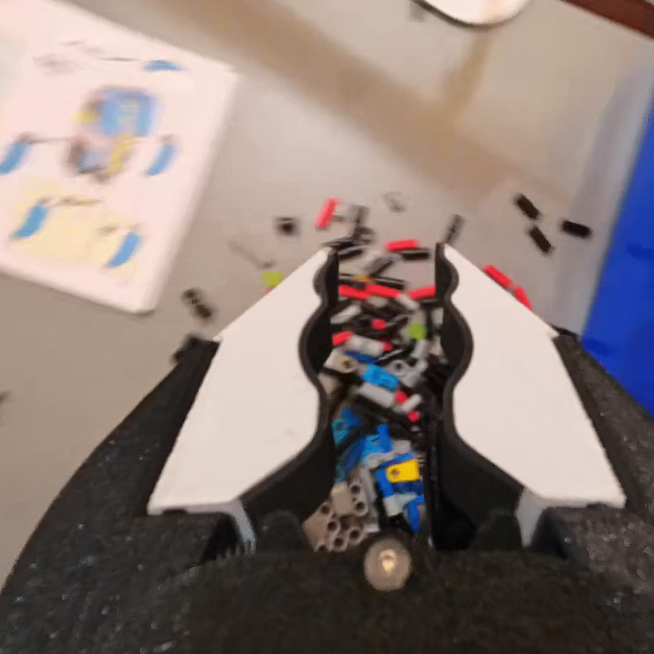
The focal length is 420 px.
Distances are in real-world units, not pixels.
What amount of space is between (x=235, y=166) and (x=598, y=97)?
0.639 feet

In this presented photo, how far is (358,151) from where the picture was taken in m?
0.211

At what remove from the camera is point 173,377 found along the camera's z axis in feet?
0.297

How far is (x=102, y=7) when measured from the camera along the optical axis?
8.76 inches

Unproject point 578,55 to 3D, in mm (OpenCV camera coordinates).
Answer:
(136, -146, 197)

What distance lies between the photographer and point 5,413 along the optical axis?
22.9cm

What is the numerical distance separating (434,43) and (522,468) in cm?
22.4

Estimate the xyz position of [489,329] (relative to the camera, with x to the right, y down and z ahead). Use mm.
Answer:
(38, 0, 92)

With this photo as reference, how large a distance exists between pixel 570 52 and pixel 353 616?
0.265m

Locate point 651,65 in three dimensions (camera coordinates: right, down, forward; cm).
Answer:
(17.6, -14.2, 19.3)

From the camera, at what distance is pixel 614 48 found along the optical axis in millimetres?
195

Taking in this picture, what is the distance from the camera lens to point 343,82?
0.211 m

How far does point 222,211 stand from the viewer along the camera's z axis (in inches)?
8.60

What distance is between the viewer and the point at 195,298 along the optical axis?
0.217 meters

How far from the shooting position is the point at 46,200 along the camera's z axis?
0.731 ft
